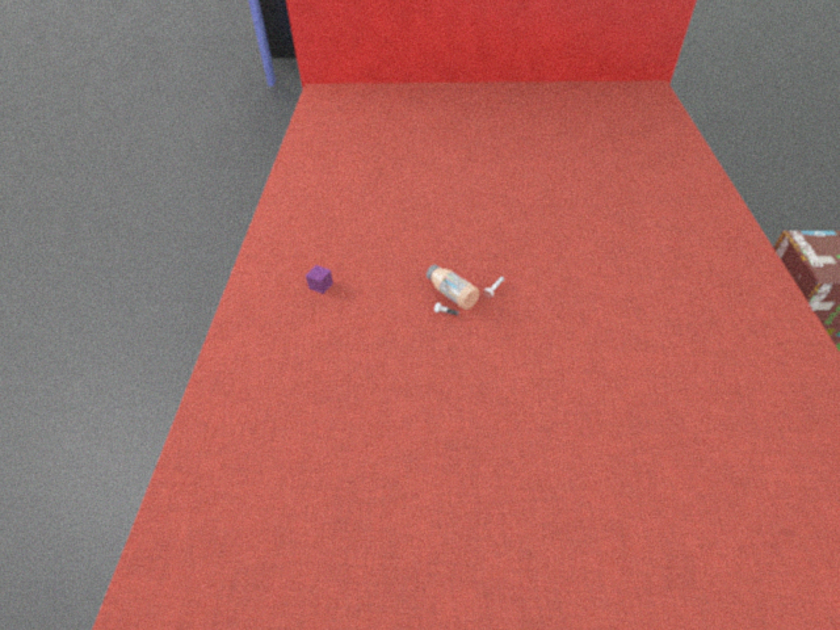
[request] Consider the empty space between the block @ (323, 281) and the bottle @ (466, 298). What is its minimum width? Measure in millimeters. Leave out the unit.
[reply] 182
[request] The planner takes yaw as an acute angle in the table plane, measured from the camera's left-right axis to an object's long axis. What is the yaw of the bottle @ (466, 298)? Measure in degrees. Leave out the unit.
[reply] 47
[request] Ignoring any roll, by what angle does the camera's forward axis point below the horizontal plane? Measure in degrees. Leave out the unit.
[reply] 47
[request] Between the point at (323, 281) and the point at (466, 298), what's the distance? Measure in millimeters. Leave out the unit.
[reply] 272
